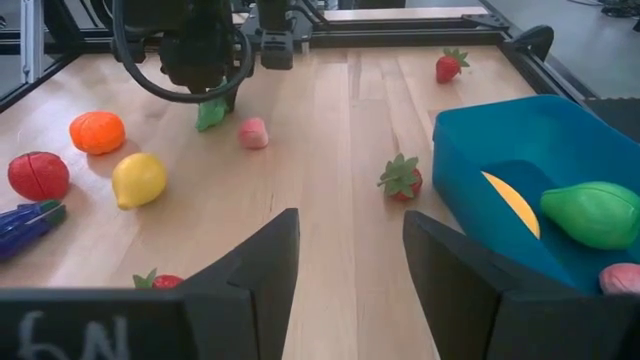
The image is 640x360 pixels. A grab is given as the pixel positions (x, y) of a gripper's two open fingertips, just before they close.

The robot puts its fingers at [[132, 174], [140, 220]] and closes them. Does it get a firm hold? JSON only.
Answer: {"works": true}

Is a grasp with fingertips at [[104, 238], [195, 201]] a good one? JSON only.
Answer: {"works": false, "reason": "misses"}

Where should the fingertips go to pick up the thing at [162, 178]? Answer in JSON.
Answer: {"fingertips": [[108, 210], [181, 174]]}

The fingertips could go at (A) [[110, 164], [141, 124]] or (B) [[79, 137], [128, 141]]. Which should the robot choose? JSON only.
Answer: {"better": "B", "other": "slips"}

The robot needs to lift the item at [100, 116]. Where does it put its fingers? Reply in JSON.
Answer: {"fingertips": [[67, 155], [135, 126]]}

